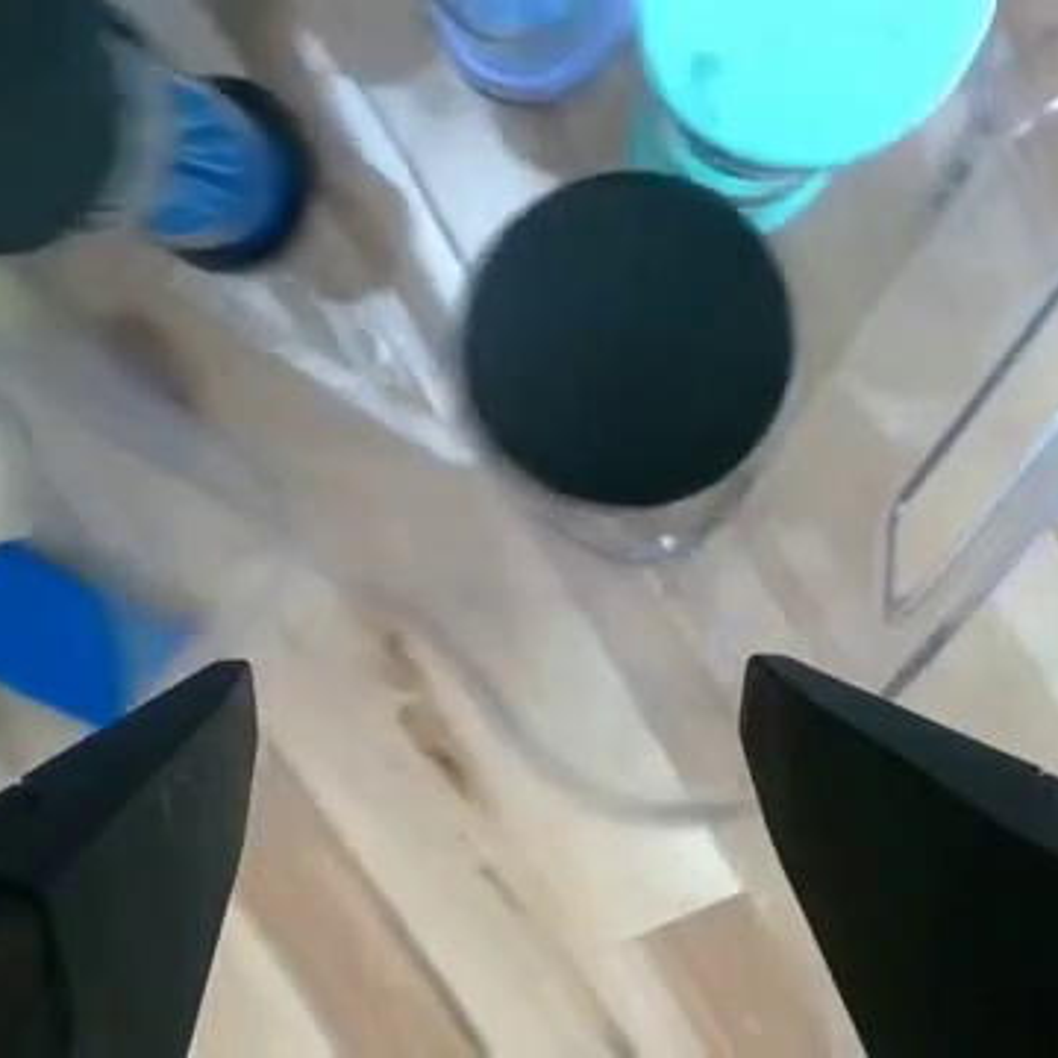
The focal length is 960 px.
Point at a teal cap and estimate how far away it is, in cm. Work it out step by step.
Location: (797, 77)
Opposite edges: (653, 83), (956, 83)
Apparent span = 956 - 653 = 303 px
Actual span ≈ 3.7 cm
Distance = focal length * actual span / apparent span = 960 * 3.7 / 303 = 11.7 cm
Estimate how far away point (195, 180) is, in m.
0.195
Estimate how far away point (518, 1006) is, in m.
0.265
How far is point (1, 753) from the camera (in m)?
0.286
